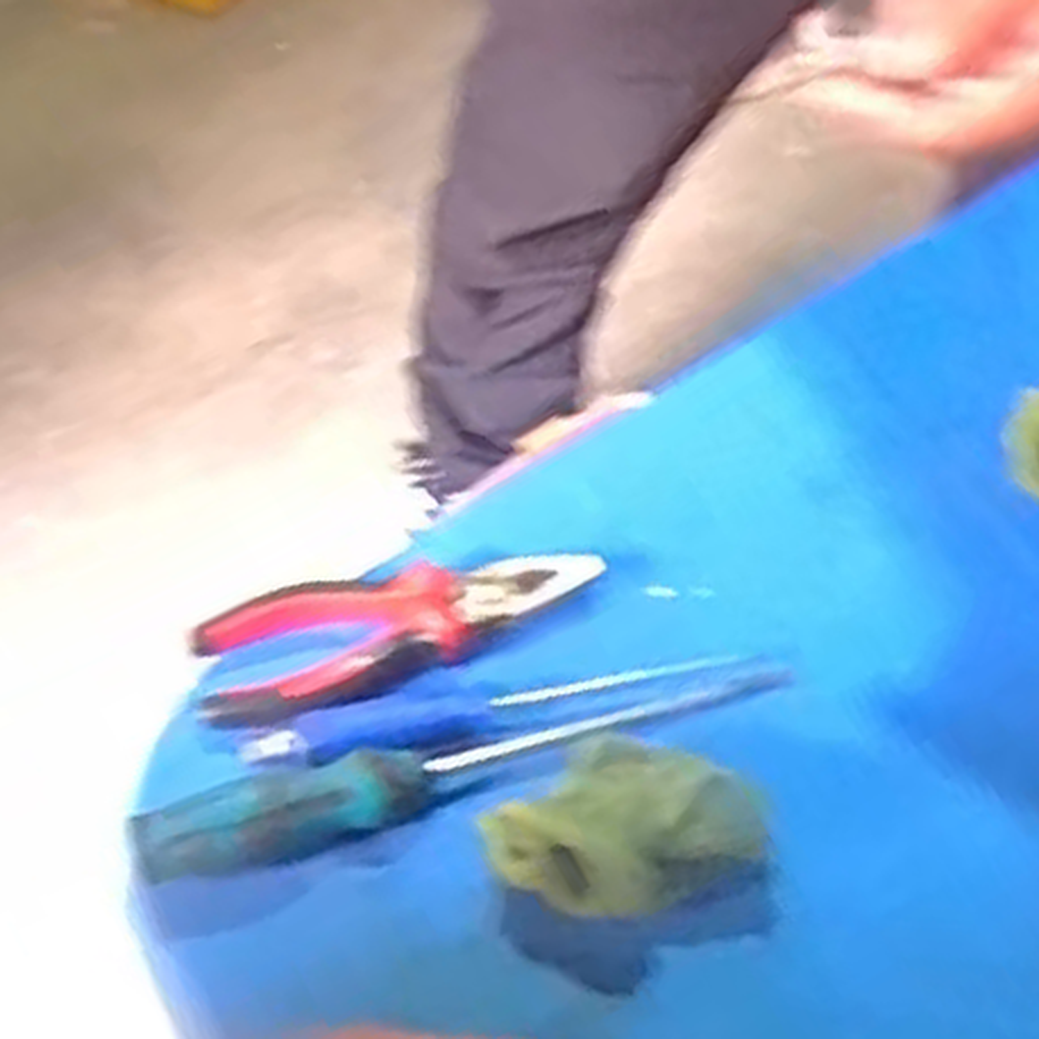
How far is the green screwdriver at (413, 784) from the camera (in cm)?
58.5
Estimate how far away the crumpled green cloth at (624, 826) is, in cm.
55.9
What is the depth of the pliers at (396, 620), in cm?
63.2
